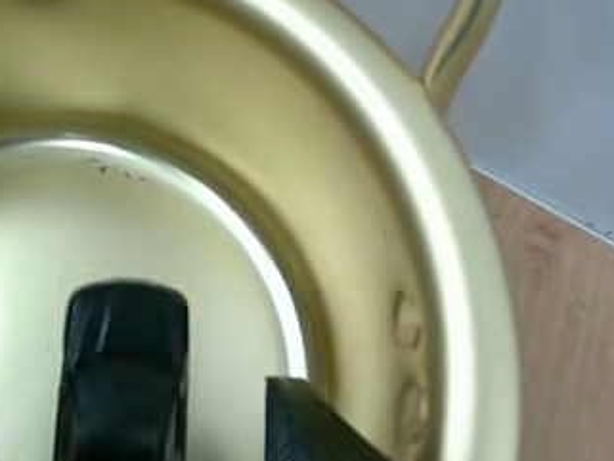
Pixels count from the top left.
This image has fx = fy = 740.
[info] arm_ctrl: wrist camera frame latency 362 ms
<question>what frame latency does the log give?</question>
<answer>362 ms</answer>
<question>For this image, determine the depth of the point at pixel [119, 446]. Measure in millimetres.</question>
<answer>Roughly 136 millimeters from the viewpoint.</answer>
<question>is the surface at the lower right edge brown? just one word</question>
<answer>yes</answer>
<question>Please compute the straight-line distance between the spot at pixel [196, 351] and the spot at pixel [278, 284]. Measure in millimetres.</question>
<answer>Straight line: 25 millimeters.</answer>
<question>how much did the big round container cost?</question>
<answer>can't tell from a photo</answer>
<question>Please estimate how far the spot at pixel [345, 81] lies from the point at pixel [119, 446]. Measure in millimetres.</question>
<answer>My estimate is 78 millimeters.</answer>
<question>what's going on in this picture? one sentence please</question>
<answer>a close-up looking down into a shiny gold metal pot with a handle, with dark shapes at the bottom of the view and a wood-look surface off to the right.</answer>
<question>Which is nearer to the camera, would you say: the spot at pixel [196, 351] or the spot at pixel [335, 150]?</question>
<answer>It looks like the spot at pixel [335, 150] is nearer.</answer>
